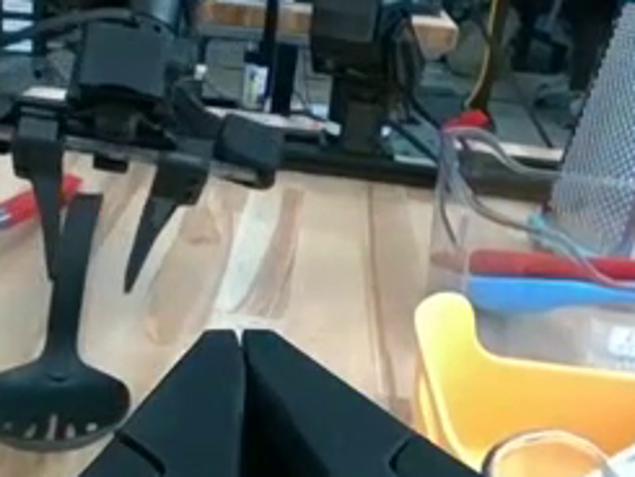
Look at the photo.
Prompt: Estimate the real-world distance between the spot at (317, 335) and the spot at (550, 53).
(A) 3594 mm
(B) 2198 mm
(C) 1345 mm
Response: A

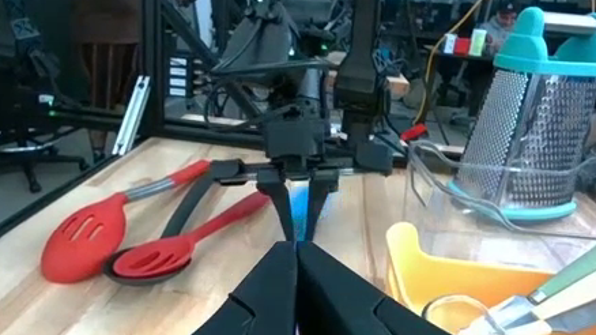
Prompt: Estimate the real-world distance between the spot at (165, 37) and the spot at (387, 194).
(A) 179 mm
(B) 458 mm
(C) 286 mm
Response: B

